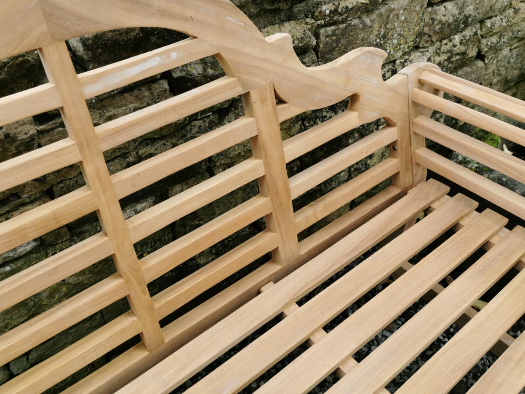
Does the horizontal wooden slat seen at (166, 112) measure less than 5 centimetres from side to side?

yes

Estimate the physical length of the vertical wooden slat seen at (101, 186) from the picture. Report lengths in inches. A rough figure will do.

20 inches

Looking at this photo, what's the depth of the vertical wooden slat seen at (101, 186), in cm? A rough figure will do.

113 centimetres

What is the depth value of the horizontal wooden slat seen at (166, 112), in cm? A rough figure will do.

116 centimetres

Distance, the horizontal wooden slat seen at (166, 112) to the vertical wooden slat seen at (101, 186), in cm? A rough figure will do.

16 centimetres

